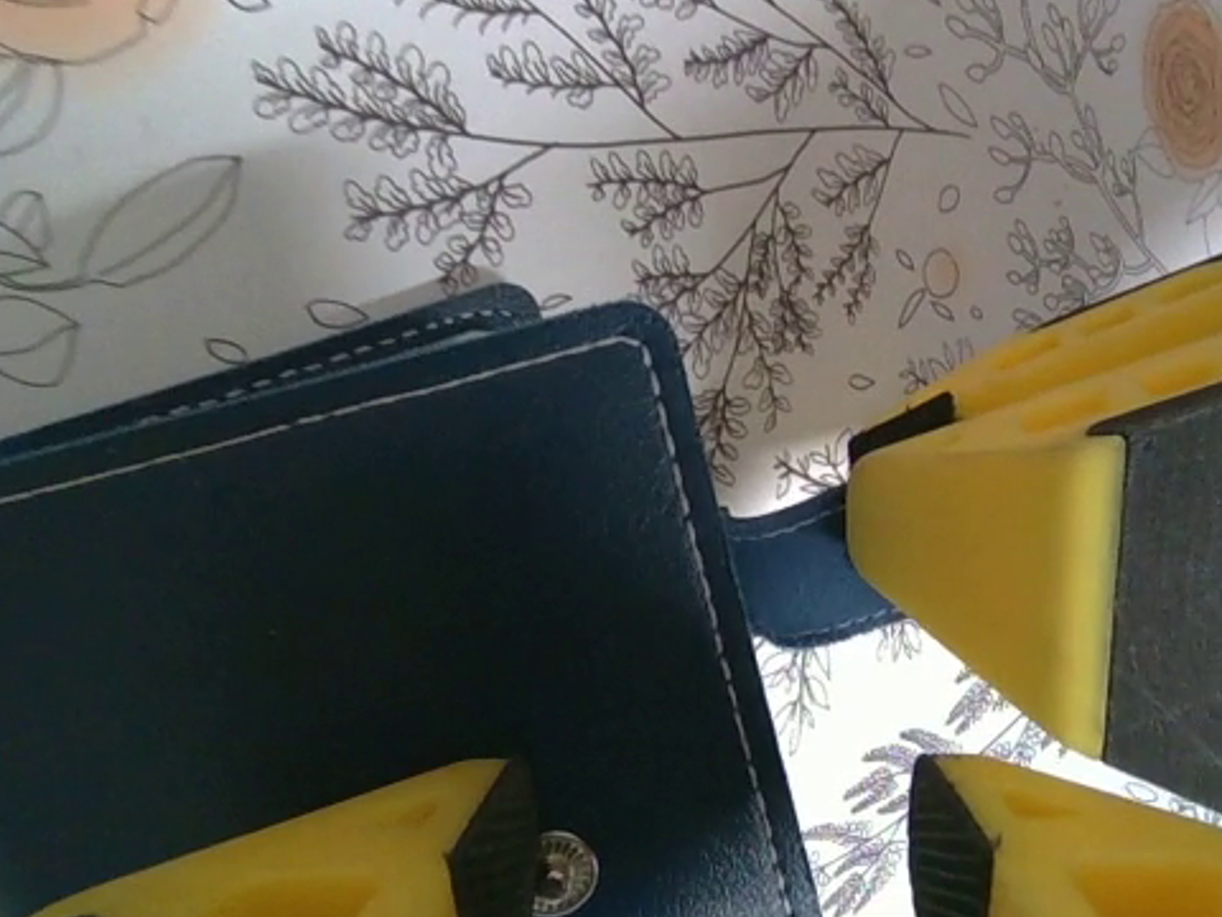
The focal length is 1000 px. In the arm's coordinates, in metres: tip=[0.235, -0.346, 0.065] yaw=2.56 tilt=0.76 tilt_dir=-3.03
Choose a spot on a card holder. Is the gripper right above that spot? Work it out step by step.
Card holder: at (182, 620)
Going straight down, the gripper lands at: (684, 782)
Gap right in the image ≈ -0.043 m
Gap up in the image ≈ 0.018 m
Image right, in the arm's axes = (cos(yaw), sin(yaw)) = (cos(2.56), sin(2.56)) = (-0.836, 0.549)
Image up, in the arm's axes = (-sin(yaw), cos(yaw)) = (-0.549, -0.836)
Move = gap right × image right + gap up × image up = -0.043 × (-0.836, 0.549) + 0.018 × (-0.549, -0.836) = (0.026, -0.039) m
New position = tip + move = (0.235, -0.346) + (0.026, -0.039) = (0.261, -0.385) m
Distance to move = √(0.026² + (-0.039)²) = 0.047 m
Lined up (within 0.02 m)? 0.047 ≥ 0.02, so no
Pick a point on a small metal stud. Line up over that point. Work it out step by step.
Small metal stud: at (568, 867)
Going straight down, the gripper lands at: (684, 782)
Gap right in the image ≈ -0.009 m
Gap up in the image ≈ -0.010 m
Image right, in the arm's axes = (cos(yaw), sin(yaw)) = (cos(2.56), sin(2.56)) = (-0.836, 0.549)
Image up, in the arm's axes = (-sin(yaw), cos(yaw)) = (-0.549, -0.836)
Move = gap right × image right + gap up × image up = -0.009 × (-0.836, 0.549) + (-0.010) × (-0.549, -0.836) = (0.013, 0.003) m
New position = tip + move = (0.235, -0.346) + (0.013, 0.003) = (0.248, -0.343) m
Distance to move = √(0.013² + 0.003²) = 0.013 m
Lined up before moving (within 0.02 m)? 0.013 < 0.02, so yes
